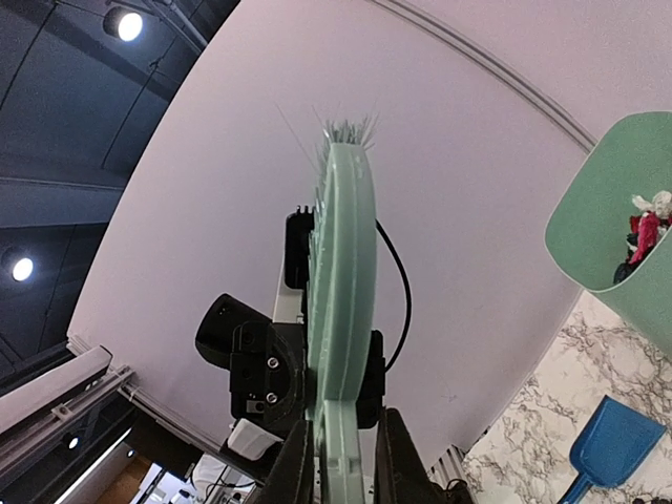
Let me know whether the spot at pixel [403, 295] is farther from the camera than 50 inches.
no
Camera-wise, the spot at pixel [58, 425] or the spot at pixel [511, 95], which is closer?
the spot at pixel [58, 425]
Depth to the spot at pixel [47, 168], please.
approximately 84.6 inches
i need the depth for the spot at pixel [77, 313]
approximately 28.5 inches
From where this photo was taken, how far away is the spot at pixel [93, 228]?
approximately 120.6 inches
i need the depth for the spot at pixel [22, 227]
approximately 85.5 inches
